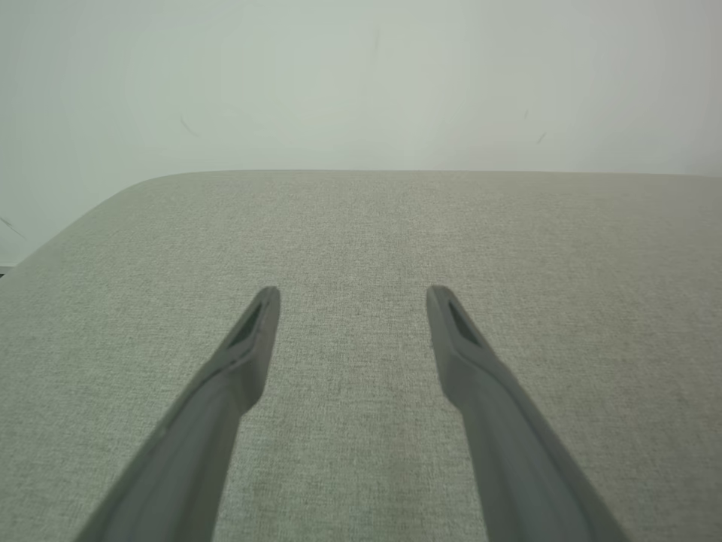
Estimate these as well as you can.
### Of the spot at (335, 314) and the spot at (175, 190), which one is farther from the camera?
The spot at (175, 190).

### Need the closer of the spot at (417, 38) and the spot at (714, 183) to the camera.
The spot at (714, 183).

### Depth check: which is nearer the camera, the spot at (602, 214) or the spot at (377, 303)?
The spot at (377, 303).

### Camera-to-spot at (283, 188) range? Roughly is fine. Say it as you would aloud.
Forty centimetres.

